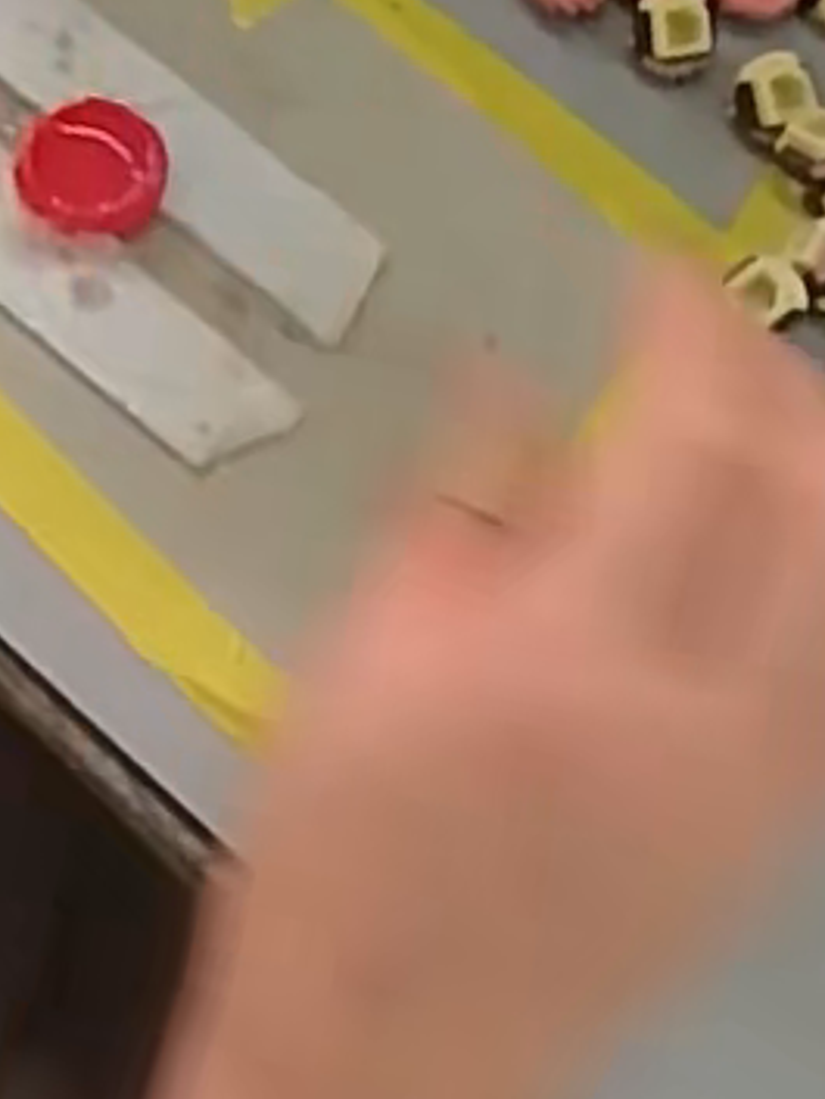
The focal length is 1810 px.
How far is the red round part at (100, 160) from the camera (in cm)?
34.7
